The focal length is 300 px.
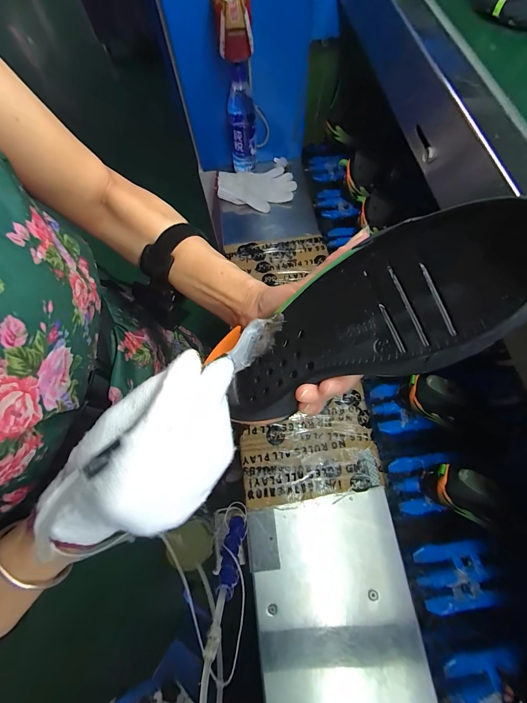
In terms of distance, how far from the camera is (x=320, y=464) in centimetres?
52.7

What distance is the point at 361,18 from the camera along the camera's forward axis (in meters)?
0.46

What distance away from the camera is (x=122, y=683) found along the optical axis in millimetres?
721

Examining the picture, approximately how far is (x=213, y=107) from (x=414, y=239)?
2.497 feet

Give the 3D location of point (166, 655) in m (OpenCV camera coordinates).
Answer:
(-0.240, 0.755, 0.746)

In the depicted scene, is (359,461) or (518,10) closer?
(518,10)

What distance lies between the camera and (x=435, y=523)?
2.206 ft

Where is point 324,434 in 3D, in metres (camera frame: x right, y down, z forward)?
(0.111, 0.151, 0.546)

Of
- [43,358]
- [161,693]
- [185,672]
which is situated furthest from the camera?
[185,672]

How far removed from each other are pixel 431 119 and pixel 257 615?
2.296 ft

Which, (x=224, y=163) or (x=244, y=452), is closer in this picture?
(x=244, y=452)

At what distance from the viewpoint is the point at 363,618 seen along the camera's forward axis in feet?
1.48

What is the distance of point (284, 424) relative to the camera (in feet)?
1.82

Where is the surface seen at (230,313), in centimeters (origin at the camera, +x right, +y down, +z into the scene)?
(-3.2, -3.7, 29.5)

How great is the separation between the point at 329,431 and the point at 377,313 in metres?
0.39

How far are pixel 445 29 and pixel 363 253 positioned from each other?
38.0cm

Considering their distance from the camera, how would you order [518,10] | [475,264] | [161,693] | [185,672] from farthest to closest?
[185,672] → [161,693] → [518,10] → [475,264]

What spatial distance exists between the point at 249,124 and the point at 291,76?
0.18 metres

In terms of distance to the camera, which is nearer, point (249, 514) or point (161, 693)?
point (249, 514)

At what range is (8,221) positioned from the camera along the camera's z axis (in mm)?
174

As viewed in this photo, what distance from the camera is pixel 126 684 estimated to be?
719 millimetres

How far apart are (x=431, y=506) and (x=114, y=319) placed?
0.59 m

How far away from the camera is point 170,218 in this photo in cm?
31.0
